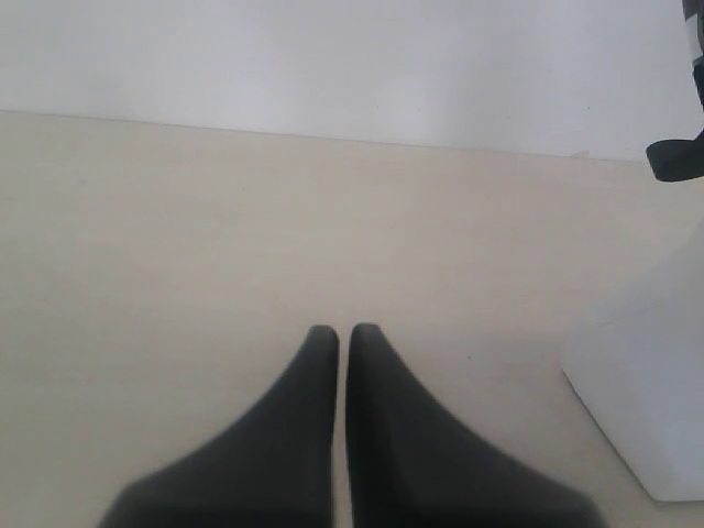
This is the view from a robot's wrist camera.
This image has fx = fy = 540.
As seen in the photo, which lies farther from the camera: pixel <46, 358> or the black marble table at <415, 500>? There isn't a black marble table in this view.
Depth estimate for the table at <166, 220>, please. 51.1 centimeters.
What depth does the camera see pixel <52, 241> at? Close to 46.7 centimeters.
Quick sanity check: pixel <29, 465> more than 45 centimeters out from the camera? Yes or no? No.
